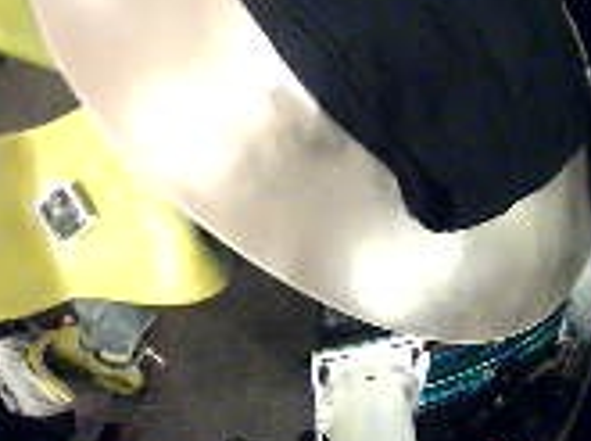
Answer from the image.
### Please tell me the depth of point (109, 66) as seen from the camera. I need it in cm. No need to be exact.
16 cm

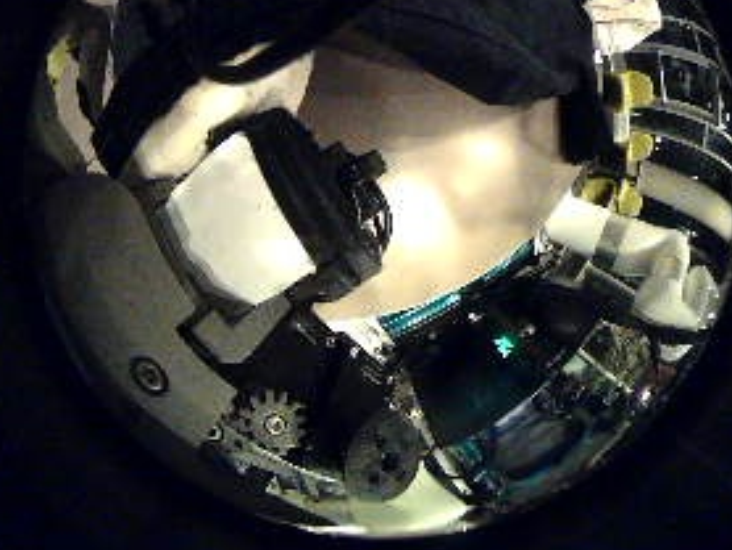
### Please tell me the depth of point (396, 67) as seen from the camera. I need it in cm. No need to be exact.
7 cm

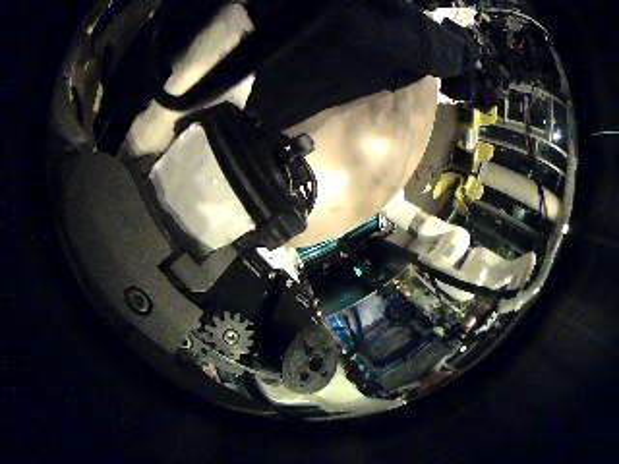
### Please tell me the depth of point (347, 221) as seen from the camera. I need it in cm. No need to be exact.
36 cm

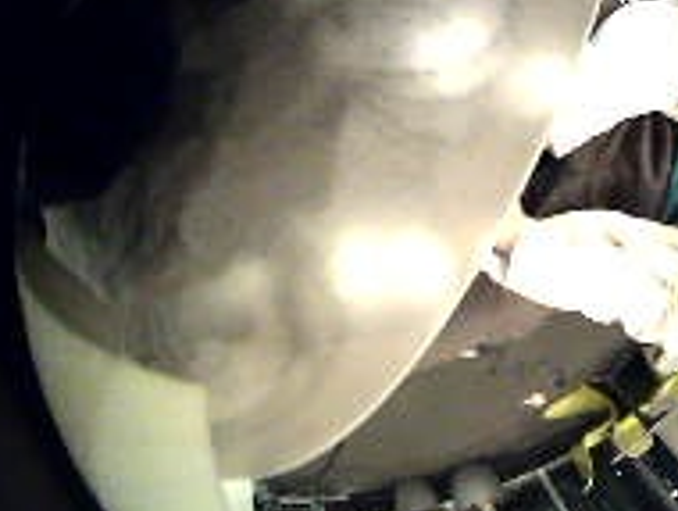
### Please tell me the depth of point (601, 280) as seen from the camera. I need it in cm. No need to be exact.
22 cm

